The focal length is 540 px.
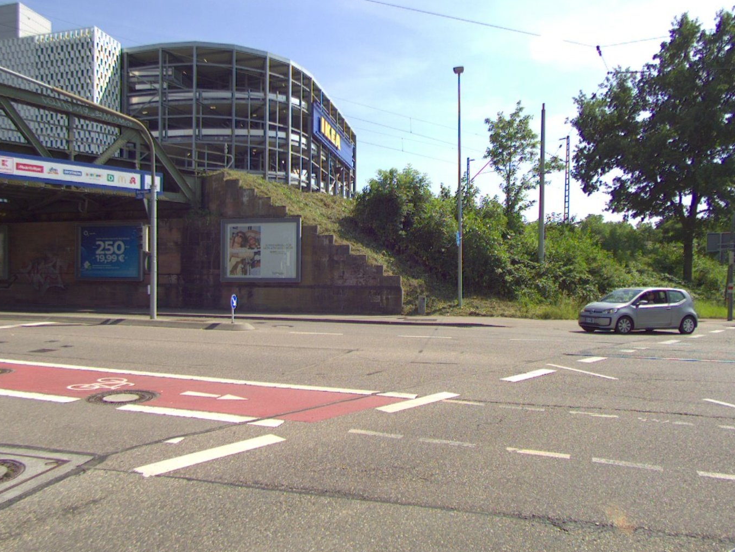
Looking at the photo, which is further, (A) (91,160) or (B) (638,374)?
(A) (91,160)

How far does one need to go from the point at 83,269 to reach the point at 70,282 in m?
1.19

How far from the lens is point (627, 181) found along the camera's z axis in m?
40.2

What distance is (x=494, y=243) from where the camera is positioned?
86.4 feet

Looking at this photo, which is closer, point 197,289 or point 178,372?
point 178,372

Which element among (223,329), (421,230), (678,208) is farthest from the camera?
(678,208)

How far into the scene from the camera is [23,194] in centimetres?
2443

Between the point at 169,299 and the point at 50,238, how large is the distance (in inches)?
302

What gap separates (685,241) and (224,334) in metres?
40.6

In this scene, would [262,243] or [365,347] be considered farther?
[262,243]

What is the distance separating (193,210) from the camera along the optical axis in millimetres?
25804

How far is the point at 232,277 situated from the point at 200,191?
5.05 meters

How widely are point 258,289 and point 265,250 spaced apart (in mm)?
1778

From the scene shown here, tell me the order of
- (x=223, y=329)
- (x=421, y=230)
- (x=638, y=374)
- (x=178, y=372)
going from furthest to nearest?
(x=421, y=230) > (x=223, y=329) > (x=638, y=374) > (x=178, y=372)

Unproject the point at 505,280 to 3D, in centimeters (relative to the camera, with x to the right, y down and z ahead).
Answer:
(627, 24, 2586)

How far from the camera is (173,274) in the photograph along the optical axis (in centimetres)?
2544

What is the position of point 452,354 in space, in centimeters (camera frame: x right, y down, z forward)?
(167, 150, 1106)

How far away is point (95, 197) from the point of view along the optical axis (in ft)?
86.1

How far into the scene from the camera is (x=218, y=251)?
25075 millimetres

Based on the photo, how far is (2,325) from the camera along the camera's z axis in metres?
15.1

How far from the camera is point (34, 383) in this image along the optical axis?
7137 millimetres

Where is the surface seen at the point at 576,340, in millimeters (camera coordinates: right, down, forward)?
(5207, 1570, 14250)

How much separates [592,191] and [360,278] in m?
29.4
